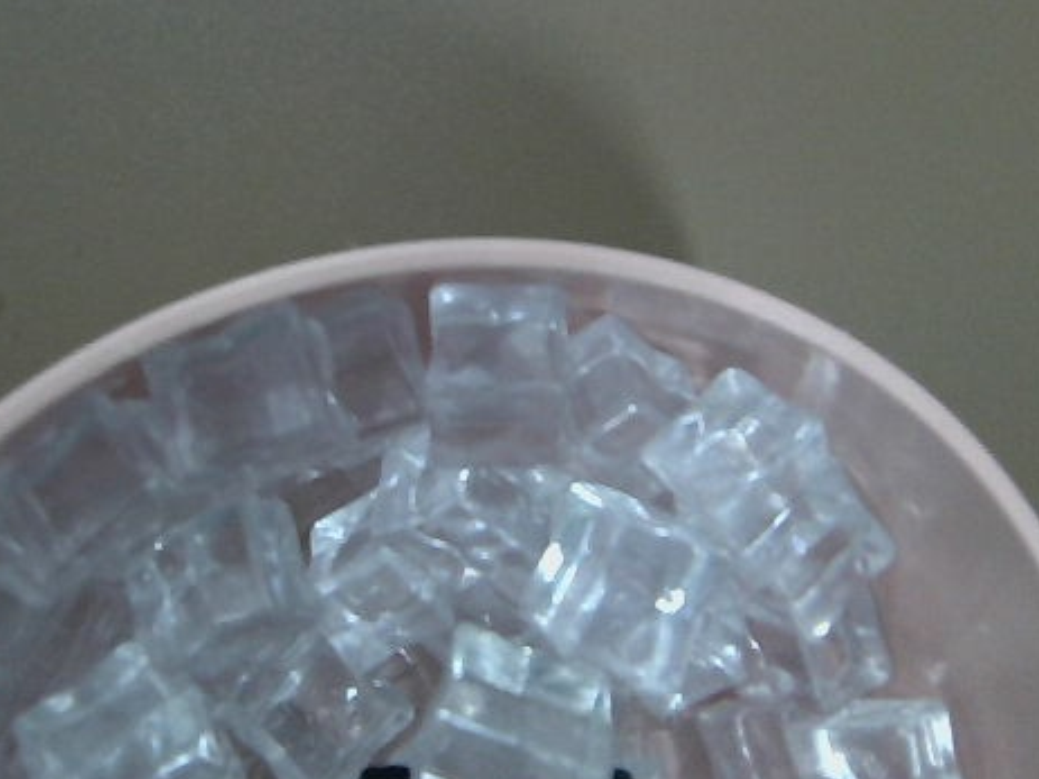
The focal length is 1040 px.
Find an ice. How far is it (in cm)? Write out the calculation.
Pixel: (126, 735)
Edges: (16, 721), (209, 721)
Size in pixels = 209 − 16 = 193 px
Real size ≈ 3.1 cm
Distance = focal length × real size ÷ size in pixels = 1040 × 3.1 ÷ 193 = 16.7 cm
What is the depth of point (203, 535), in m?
0.17
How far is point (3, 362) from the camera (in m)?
0.22
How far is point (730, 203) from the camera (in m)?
0.24
